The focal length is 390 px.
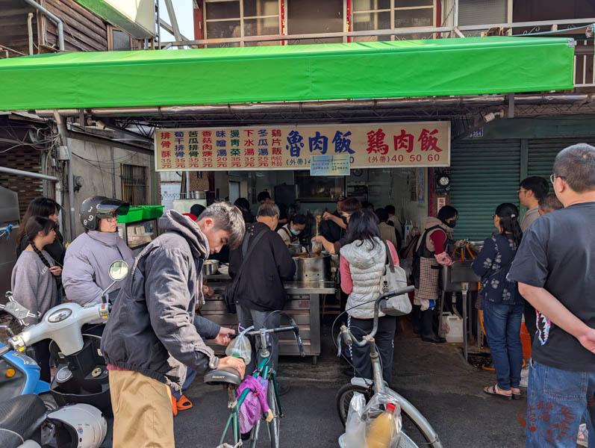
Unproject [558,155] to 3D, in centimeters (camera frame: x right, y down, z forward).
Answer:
(153, -40, 232)

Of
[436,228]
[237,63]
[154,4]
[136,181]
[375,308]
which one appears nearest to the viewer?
[375,308]

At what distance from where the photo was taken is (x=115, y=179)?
425 inches

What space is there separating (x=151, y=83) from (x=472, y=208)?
18.3ft

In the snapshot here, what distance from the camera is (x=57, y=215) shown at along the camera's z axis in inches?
181

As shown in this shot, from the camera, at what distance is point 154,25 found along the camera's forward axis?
6926 mm

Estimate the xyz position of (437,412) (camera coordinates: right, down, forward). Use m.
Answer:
(1.36, 1.84, 3.86)

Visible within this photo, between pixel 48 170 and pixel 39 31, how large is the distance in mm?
2834

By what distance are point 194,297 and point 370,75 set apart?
252 cm

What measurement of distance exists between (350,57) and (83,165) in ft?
26.5

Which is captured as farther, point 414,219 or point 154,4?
point 414,219

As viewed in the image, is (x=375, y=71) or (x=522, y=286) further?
(x=375, y=71)

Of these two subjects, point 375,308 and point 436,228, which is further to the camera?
point 436,228

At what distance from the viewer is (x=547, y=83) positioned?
3.42m

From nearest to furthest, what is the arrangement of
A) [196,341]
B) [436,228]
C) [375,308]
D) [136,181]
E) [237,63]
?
[196,341] < [375,308] < [237,63] < [436,228] < [136,181]

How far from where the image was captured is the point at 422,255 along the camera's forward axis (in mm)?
5559

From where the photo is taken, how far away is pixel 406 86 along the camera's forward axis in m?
3.55

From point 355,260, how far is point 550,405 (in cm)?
191

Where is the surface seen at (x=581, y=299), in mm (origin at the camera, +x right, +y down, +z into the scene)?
(1555, 410, 2158)

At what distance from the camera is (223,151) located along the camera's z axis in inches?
241

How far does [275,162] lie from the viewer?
19.9 feet

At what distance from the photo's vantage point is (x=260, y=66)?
3641mm

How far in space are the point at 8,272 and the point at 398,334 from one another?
6734mm
